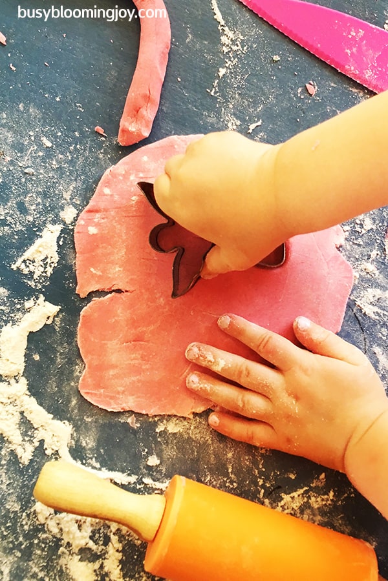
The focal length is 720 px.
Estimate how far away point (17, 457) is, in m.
0.377
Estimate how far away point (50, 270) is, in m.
0.391
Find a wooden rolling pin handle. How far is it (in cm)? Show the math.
Location: (98, 499)
Opposite edges: (39, 477), (160, 521)
Size in the image = √((160 − 39)² + (521 − 477)²) = 129 px
Real size ≈ 5.9 cm
Depth = focal length × real size ÷ size in the image = 720 × 5.9 ÷ 129 = 32.9 cm
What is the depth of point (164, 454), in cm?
38.5
